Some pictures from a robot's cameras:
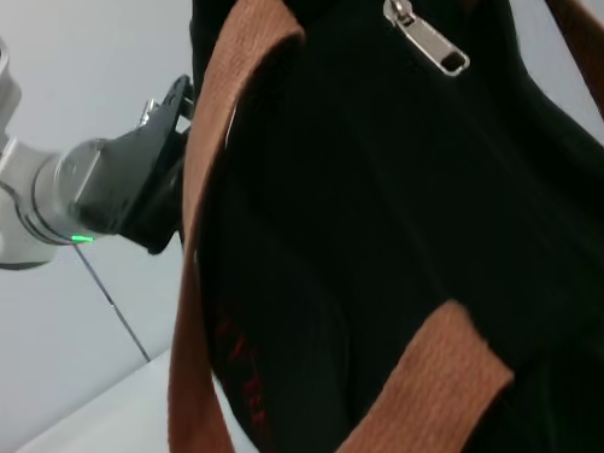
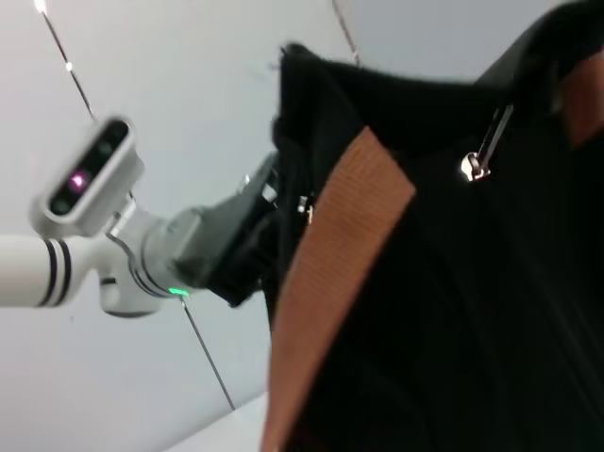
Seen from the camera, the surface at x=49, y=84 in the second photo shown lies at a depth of 74.1 centimetres.
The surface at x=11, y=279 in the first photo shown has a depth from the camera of 80.9 centimetres.
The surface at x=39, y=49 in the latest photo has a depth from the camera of 73.7 centimetres.
